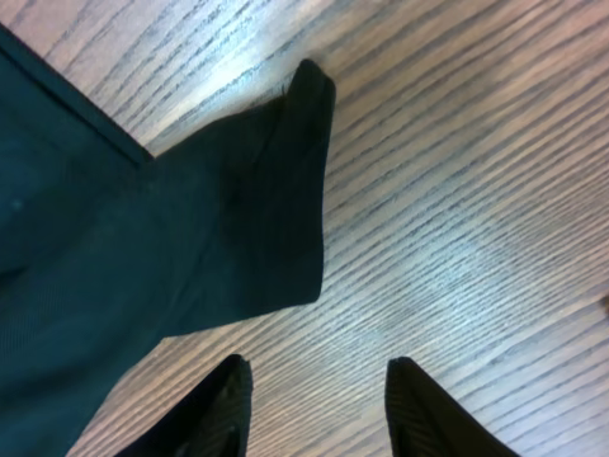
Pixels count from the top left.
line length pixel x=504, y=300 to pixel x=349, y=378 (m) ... 0.080
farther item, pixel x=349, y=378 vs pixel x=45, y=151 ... pixel x=349, y=378
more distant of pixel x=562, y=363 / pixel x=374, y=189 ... pixel x=562, y=363
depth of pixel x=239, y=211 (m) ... 0.157
